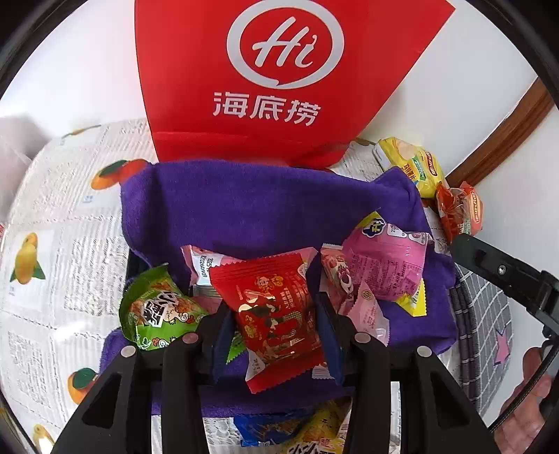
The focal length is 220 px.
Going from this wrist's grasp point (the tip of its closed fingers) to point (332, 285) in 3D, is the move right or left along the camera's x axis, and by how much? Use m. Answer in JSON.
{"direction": "right", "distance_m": 0.048}

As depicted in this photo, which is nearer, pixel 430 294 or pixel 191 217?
pixel 191 217

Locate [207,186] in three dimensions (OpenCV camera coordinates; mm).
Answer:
(-64, -53, 189)

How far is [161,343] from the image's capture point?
0.10 meters

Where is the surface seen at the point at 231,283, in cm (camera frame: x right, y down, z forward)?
(-2.3, 2.1, 10.6)

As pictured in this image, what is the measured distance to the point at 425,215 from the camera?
0.24 m

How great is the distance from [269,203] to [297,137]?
0.247 feet

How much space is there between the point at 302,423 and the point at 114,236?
240mm

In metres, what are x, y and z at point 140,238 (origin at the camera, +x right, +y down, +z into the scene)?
(-0.104, -0.004, 0.142)

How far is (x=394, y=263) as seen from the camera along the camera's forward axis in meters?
0.18

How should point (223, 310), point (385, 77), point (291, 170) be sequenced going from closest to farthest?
point (223, 310)
point (385, 77)
point (291, 170)

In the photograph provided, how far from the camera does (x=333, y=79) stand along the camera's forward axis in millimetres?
133

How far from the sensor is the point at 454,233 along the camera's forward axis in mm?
267

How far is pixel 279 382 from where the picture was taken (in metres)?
0.10

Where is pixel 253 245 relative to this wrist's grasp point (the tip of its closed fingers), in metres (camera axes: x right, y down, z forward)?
(-0.020, -0.032, 0.067)

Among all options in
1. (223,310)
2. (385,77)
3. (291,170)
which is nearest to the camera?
(223,310)

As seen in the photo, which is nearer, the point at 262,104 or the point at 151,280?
the point at 151,280

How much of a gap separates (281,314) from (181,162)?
162 millimetres

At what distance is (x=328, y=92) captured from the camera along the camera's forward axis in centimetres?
14.6

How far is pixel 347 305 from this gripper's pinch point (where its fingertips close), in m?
0.07

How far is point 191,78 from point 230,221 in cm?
13.4

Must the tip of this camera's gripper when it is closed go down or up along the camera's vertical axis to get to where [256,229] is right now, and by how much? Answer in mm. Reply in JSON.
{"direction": "up", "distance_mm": 47}

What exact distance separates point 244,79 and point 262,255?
0.15 m

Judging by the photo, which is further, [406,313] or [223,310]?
[406,313]

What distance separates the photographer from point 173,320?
0.11 m

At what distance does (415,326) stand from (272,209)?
0.707 ft

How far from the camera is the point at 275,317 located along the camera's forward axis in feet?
0.33
